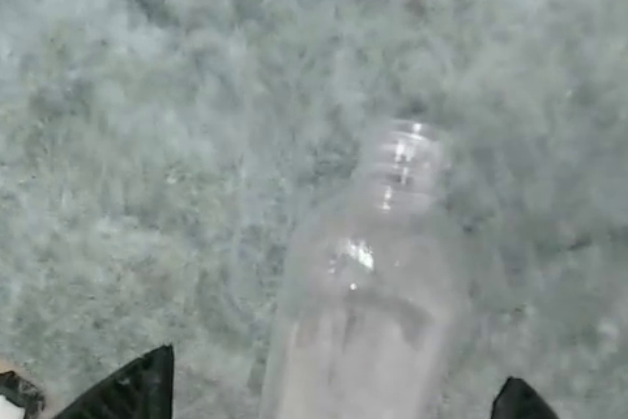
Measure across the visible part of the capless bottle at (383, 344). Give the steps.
Real size ≈ 5.1 cm
Edges: (273, 324), (447, 357)
Size in the image = √((447 − 273)² + (357 − 324)²) = 177 px
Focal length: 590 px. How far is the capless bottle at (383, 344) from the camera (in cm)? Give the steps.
Distance from the camera = focal length × real size / size in the image = 590 × 5.1 / 177 = 17.0 cm
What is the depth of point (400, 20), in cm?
13.0
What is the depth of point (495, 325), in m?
0.165
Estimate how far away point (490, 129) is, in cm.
14.0
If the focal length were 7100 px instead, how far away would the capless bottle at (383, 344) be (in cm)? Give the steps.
Distance from the camera = focal length × real size / size in the image = 7100 × 5.1 / 177 = 204.6 cm
